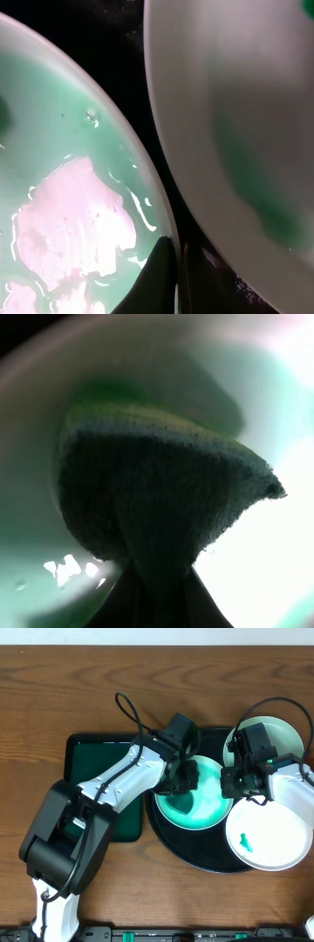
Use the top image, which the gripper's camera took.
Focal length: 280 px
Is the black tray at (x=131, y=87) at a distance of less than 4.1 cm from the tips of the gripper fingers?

No.

